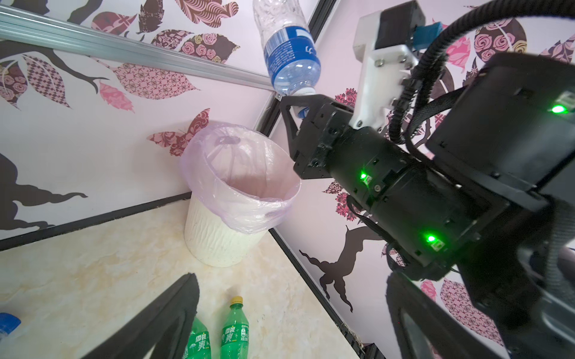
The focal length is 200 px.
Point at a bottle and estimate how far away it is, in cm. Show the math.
Position in the image: (236, 327)
Edge pixels: (223, 327), (248, 328)
Apparent span = √((248 - 223)² + (328 - 327)²) = 25 px
Physical span ≈ 5.6 cm
Distance from the camera = focal length · physical span / apparent span = 200 · 5.6 / 25 = 44.8 cm
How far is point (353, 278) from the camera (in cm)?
65.1
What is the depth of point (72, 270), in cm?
42.6
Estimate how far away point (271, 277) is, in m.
0.633
